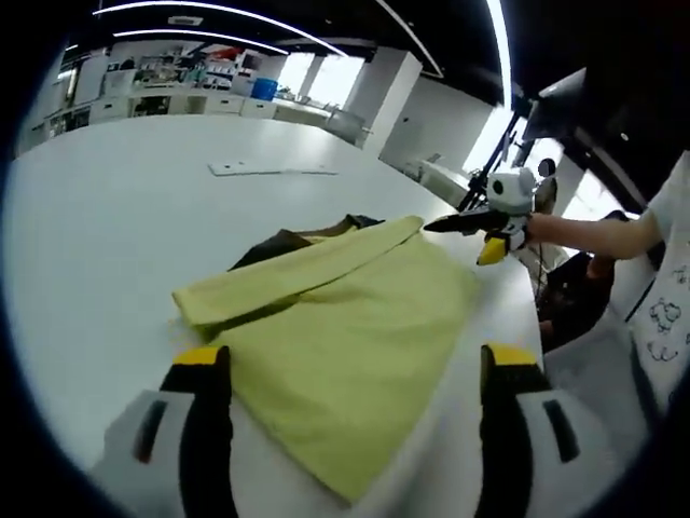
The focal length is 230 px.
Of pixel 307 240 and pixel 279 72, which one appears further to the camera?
pixel 279 72

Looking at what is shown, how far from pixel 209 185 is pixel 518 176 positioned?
0.460m

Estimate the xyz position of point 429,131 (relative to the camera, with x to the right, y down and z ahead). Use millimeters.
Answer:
(1646, -2654, 4226)

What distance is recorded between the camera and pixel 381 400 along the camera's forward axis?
135 millimetres

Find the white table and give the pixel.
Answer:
[108, 216]

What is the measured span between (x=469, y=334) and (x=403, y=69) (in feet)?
15.134

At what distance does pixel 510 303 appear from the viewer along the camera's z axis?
35.3 cm

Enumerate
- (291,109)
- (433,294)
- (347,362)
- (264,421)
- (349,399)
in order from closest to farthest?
1. (264,421)
2. (349,399)
3. (347,362)
4. (433,294)
5. (291,109)

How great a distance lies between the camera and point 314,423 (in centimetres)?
10.6

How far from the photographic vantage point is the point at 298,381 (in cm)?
12.4

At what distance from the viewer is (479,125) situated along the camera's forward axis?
11.983 ft

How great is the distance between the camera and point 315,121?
2673mm

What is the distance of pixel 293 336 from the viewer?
5.88 inches

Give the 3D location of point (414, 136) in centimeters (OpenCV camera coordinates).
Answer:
(134.4, -258.6, 442.9)

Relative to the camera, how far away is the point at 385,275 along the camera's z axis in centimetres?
25.7

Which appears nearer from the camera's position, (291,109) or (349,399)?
(349,399)

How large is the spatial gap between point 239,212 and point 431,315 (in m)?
0.253

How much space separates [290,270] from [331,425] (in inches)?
5.10
